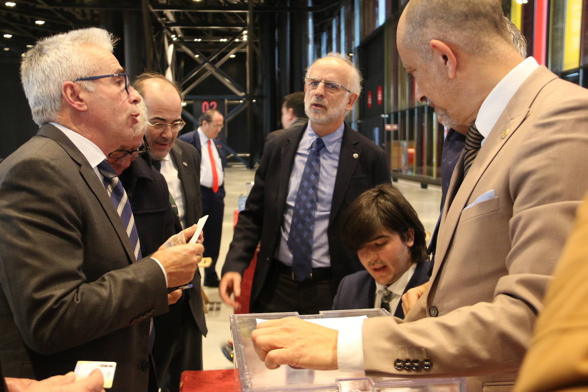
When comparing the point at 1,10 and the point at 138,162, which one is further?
the point at 1,10

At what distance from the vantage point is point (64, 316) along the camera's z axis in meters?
1.38

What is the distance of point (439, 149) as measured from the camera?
11539 millimetres

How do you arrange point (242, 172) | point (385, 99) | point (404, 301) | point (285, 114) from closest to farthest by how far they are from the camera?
point (404, 301), point (285, 114), point (385, 99), point (242, 172)

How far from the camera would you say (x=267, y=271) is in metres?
2.65

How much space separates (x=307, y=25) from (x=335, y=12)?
182 inches

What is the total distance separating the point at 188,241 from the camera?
2057mm

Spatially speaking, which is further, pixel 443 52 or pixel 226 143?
pixel 226 143

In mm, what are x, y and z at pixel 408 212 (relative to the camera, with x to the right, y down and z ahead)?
(524, 73, 2293)

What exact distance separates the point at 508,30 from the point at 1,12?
26.2 feet

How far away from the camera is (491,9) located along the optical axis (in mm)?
1226

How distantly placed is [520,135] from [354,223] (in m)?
1.23

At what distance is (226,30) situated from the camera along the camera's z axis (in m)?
19.1

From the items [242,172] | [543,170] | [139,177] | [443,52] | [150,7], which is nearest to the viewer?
[543,170]

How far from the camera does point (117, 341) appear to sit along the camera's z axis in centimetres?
158

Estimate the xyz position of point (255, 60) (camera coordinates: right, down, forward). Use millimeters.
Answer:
(-1497, -5234, 19438)

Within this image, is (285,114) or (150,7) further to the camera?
(150,7)

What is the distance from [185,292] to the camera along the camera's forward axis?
255 centimetres

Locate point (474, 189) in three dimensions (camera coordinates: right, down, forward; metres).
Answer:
(0.41, -0.01, 1.13)

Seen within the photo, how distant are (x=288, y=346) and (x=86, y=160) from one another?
3.22ft

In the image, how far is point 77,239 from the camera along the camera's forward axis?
4.70ft

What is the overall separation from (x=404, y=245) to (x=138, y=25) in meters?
11.8

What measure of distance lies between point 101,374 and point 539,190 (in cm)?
101
